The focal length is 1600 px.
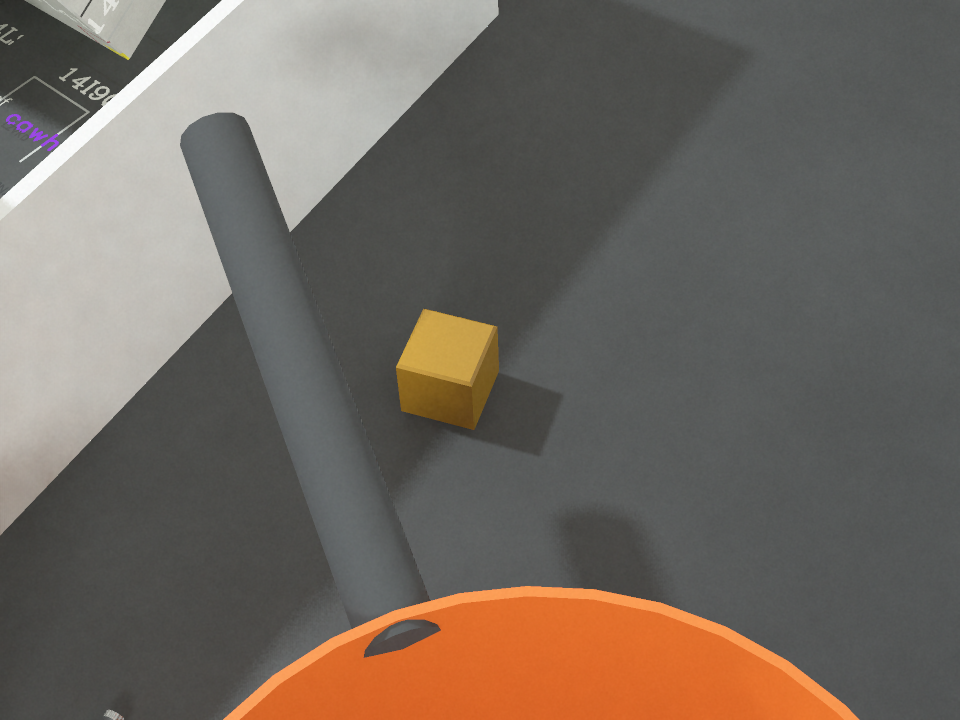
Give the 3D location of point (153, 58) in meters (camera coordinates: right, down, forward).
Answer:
(-0.139, -0.128, 0.679)

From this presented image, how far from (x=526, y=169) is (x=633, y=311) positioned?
0.286 feet

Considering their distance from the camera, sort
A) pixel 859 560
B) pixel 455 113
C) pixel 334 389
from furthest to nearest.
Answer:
1. pixel 455 113
2. pixel 859 560
3. pixel 334 389

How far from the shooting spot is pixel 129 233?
55.3cm

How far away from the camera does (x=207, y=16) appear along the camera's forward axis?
0.547m

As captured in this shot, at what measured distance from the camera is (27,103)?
66.4 centimetres

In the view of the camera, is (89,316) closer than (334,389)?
No

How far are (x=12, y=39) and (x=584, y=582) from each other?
35.1 centimetres

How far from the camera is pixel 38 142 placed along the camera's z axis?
65.0 centimetres

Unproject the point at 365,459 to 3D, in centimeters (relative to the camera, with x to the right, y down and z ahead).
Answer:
(-3.1, 2.7, 43.2)

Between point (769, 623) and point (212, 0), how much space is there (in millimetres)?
366

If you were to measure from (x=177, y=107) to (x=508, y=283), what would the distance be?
5.96 inches

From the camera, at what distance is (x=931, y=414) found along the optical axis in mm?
582

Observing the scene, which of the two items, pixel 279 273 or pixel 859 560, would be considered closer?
pixel 279 273

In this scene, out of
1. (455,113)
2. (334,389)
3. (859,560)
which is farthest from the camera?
(455,113)

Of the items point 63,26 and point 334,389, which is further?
point 63,26

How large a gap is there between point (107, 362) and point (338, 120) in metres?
0.141

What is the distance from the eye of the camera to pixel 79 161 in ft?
1.682

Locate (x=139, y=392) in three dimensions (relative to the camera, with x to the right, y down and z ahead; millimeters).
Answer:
(-128, 12, 600)

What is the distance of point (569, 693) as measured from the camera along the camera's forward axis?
0.451 metres

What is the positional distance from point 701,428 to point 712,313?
5.5cm

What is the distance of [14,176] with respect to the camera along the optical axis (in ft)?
2.094

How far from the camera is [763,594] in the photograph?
0.539m
